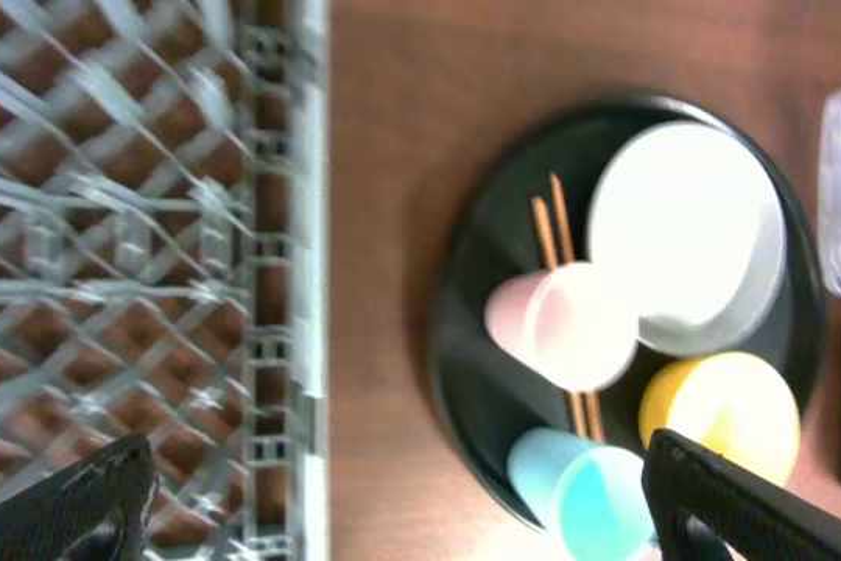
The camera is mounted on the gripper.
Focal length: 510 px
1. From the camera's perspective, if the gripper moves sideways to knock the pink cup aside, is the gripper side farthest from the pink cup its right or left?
left
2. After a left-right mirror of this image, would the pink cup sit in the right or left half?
left
